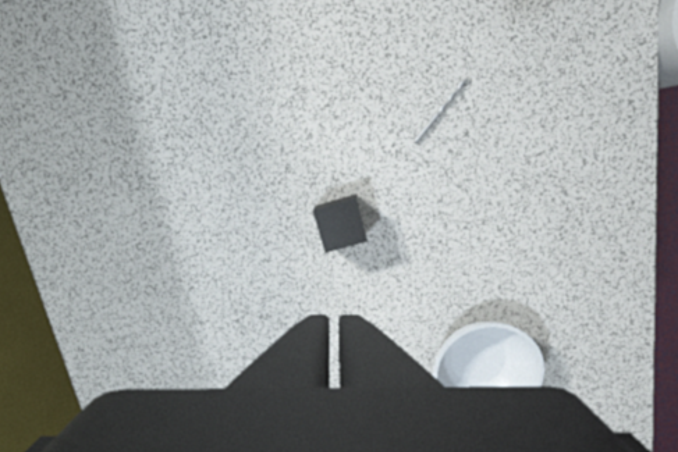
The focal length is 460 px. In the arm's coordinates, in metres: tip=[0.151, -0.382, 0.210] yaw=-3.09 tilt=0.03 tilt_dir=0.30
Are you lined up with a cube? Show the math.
Cube: at (340, 223)
Going straight down, the gripper lands at: (341, 214)
Error right in the image ≈ 0.000 m
Error up in the image ≈ -0.007 m
Image right, in the arm's axes = (cos(yaw), sin(yaw)) = (cos(-3.09), sin(-3.09)) = (-0.999, -0.052)
Image up, in the arm's axes = (-sin(yaw), cos(yaw)) = (0.052, -0.999)
Move = error right * image right + error up * image up = 0.000 * (-0.999, -0.052) + (-0.007) * (0.052, -0.999) = (0.000, 0.007) m
Goal = tip + move = (0.151, -0.382) + (0.000, 0.007) = (0.151, -0.375) m
Length of the move = sqrt(0.000^2 + 0.007^2) = 0.007 m
Lined up (within 0.02 m)? 0.007 < 0.02, so yes
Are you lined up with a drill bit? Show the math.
Drill bit: at (440, 110)
Going straight down, the gripper lands at: (341, 214)
Error right in the image ≈ 0.081 m
Error up in the image ≈ 0.080 m
Image right, in the arm's axes = (cos(yaw), sin(yaw)) = (cos(-3.09), sin(-3.09)) = (-0.999, -0.052)
Image up, in the arm's axes = (-sin(yaw), cos(yaw)) = (0.052, -0.999)
Move = error right * image right + error up * image up = 0.081 * (-0.999, -0.052) + 0.080 * (0.052, -0.999) = (-0.077, -0.084) m
Goal = tip + move = (0.151, -0.382) + (-0.077, -0.084) = (0.074, -0.466) m
Length of the move = sqrt((-0.077)^2 + (-0.084)^2) = 0.114 m
Lined up (within 0.02 m)? 0.114 >= 0.02, so no
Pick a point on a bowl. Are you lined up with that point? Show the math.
Bowl: at (489, 358)
Going straight down, the gripper lands at: (341, 214)
Error right in the image ≈ 0.140 m
Error up in the image ≈ -0.140 m
Image right, in the arm's axes = (cos(yaw), sin(yaw)) = (cos(-3.09), sin(-3.09)) = (-0.999, -0.052)
Image up, in the arm's axes = (-sin(yaw), cos(yaw)) = (0.052, -0.999)
Move = error right * image right + error up * image up = 0.140 * (-0.999, -0.052) + (-0.140) * (0.052, -0.999) = (-0.147, 0.133) m
Goal = tip + move = (0.151, -0.382) + (-0.147, 0.133) = (0.004, -0.249) m
Length of the move = sqrt((-0.147)^2 + 0.133^2) = 0.198 m
Lined up (within 0.02 m)? 0.198 >= 0.02, so no
